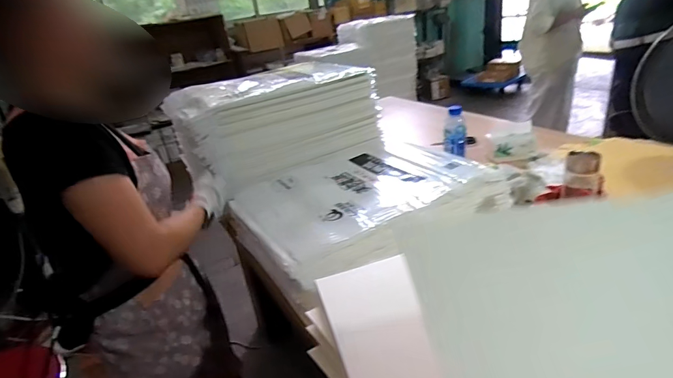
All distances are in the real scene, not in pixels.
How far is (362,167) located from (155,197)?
586mm

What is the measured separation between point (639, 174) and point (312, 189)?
1.032 metres

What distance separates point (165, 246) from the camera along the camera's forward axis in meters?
0.706

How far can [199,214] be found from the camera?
81.7 centimetres

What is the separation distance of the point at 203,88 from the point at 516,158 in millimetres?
1051

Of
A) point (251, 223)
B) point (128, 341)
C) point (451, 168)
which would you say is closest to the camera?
point (128, 341)

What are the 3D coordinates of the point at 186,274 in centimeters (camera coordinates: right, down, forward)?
(-34.2, 19.5, 90.2)

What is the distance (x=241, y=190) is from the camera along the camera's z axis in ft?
3.839

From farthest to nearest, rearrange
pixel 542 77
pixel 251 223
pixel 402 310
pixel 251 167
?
1. pixel 542 77
2. pixel 251 167
3. pixel 251 223
4. pixel 402 310

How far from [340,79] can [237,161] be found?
1.402 ft

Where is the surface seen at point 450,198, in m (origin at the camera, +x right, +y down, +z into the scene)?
(0.276, 0.023, 0.956)

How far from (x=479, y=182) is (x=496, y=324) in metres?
0.471

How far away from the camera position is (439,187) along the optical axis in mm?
992

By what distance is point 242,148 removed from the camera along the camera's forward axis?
1.175m

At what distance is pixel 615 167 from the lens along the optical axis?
1.281 metres

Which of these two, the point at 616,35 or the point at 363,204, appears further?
the point at 616,35

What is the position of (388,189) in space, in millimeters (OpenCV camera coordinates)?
(135, 3, 1029)

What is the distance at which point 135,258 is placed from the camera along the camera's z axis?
659 millimetres

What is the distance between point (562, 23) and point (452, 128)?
163.7 cm

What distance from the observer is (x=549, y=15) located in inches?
92.62

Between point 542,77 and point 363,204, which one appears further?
point 542,77

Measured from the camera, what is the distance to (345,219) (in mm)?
922
